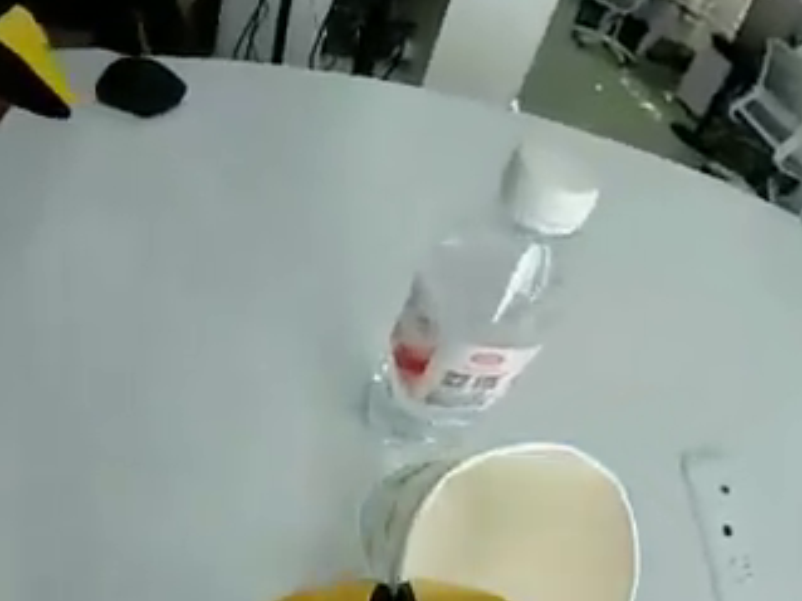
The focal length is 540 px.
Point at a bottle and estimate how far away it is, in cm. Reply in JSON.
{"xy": [468, 333], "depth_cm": 20.5}
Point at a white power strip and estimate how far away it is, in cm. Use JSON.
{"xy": [725, 511], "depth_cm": 32.6}
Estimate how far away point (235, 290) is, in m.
0.34
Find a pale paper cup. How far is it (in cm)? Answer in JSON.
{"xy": [529, 524], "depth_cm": 13.0}
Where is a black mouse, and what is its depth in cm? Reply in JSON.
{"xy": [139, 84], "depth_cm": 42.6}
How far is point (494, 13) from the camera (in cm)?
167.3
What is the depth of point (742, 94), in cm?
224.5
